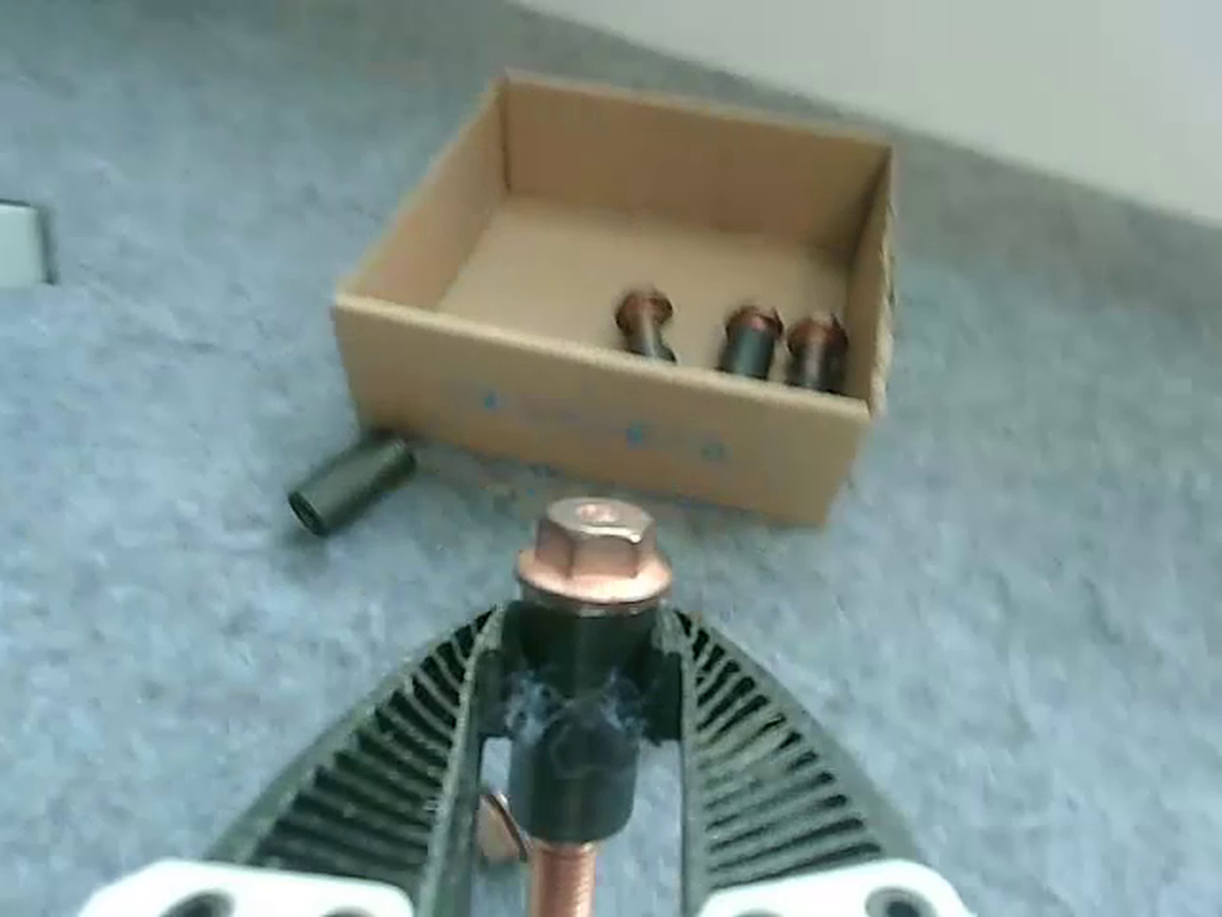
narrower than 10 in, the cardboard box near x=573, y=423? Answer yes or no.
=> yes
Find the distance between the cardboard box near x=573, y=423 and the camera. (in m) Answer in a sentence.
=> The camera sees the cardboard box near x=573, y=423 at a depth of 0.252 m.
